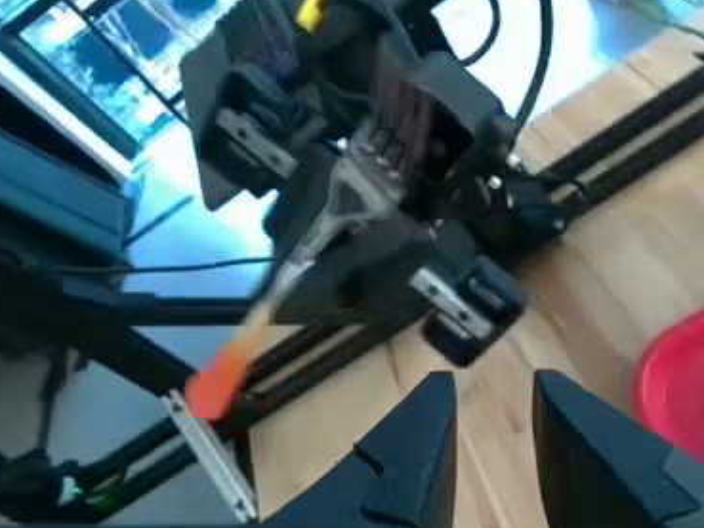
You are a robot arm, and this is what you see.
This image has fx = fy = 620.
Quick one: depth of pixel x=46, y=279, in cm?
55.5 centimeters
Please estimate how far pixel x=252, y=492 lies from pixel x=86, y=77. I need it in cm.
330.7 centimeters
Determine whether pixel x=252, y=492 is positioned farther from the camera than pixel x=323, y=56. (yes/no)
yes
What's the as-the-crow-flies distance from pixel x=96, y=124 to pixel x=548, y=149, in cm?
333.8 centimeters
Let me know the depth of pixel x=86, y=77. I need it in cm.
347.1 centimeters
